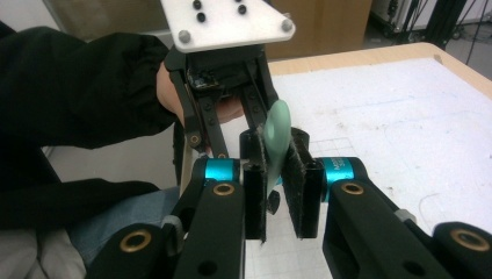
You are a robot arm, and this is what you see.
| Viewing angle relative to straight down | 46° |
